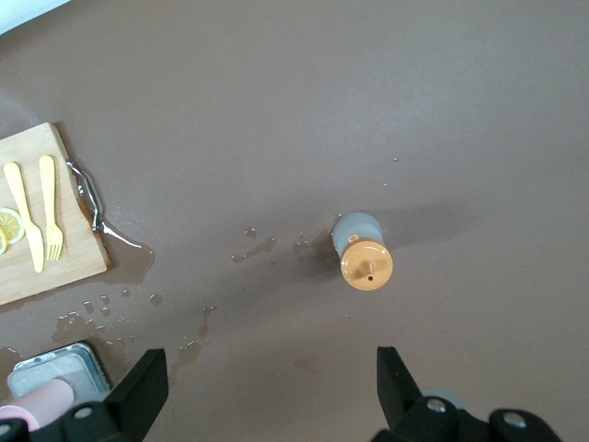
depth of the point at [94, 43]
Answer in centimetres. 51.7cm.
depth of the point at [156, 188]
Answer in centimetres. 54.2cm.
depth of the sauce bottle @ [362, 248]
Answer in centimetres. 36.8cm.
